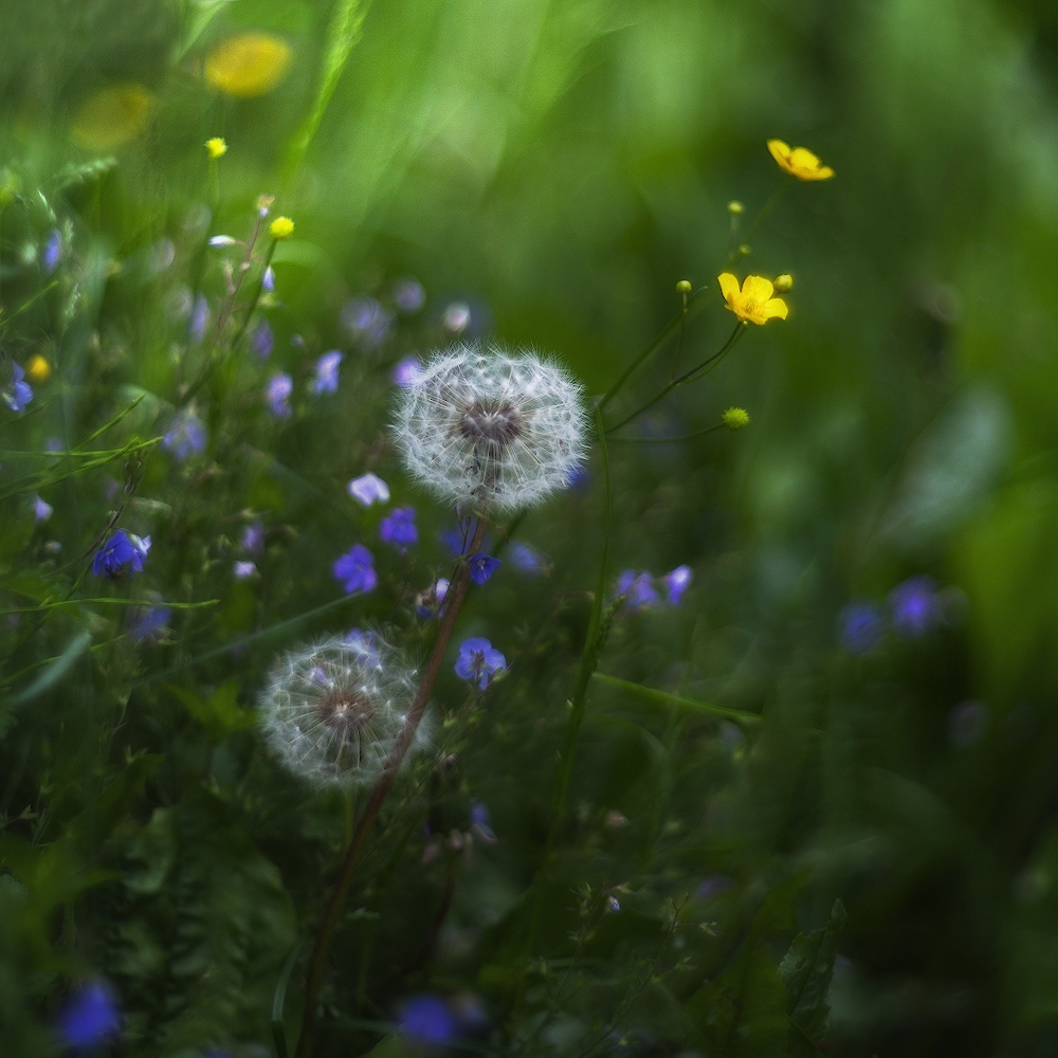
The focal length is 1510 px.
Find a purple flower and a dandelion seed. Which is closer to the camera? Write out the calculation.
Purple flower: at (89, 1017), depth: about 29.6 cm
Dandelion seed: at (492, 429), depth: about 33.0 cm
Comparison: 29.6 < 33.0
Closer to the camera: purple flower
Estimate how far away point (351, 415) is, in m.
0.461
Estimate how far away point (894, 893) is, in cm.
46.8
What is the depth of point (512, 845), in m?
0.418
